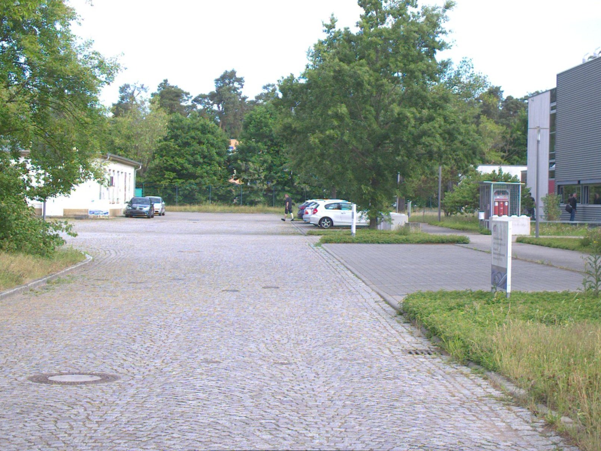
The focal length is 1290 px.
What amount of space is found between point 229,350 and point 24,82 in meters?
13.6

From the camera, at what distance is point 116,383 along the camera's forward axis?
11003 millimetres

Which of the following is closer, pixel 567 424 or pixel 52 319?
pixel 567 424

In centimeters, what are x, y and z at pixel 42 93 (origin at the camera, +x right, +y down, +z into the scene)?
(-569, -289, 2831)

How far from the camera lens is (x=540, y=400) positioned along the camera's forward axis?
10029mm

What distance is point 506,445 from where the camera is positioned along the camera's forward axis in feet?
27.7

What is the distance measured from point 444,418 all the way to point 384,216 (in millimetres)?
46389

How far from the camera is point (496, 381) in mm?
11626

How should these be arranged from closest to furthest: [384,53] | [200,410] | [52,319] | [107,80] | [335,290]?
[200,410] → [52,319] → [335,290] → [107,80] → [384,53]

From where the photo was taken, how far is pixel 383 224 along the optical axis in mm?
55807

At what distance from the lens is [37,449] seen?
26.2ft

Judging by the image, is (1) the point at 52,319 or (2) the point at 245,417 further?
(1) the point at 52,319

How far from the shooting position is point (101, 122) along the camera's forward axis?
90.2 ft

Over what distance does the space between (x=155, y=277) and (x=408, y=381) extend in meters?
14.1

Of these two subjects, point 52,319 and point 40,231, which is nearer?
point 52,319

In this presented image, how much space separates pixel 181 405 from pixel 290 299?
10546 mm

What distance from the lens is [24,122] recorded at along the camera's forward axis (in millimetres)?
28075

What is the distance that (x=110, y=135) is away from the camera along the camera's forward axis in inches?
1078

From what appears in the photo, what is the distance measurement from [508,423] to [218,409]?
2130 millimetres

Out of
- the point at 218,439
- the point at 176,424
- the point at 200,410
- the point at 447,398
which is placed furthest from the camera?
the point at 447,398

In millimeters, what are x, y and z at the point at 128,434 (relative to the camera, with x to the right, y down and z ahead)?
(-1150, 1385, 8592)

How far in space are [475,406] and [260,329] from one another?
611 centimetres

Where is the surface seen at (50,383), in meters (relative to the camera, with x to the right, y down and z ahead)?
(-2.13, 1.34, 10.97)
